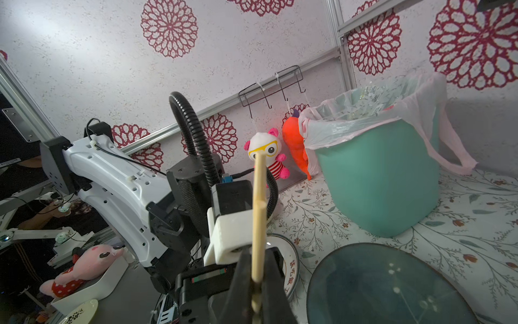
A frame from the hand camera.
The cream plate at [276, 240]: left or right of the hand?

Right.

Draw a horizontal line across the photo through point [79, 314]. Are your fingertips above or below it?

Above.

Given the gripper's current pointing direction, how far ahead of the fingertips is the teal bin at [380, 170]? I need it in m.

0.213 m.

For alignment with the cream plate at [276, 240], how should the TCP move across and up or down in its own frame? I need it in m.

Right by 0.048 m, down by 0.305 m.

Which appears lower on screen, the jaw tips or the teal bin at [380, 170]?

The jaw tips.

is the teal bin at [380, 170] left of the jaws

No.

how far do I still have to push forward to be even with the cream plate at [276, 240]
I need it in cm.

27.7 cm.

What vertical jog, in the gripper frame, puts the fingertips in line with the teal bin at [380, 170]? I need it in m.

Down by 0.070 m.

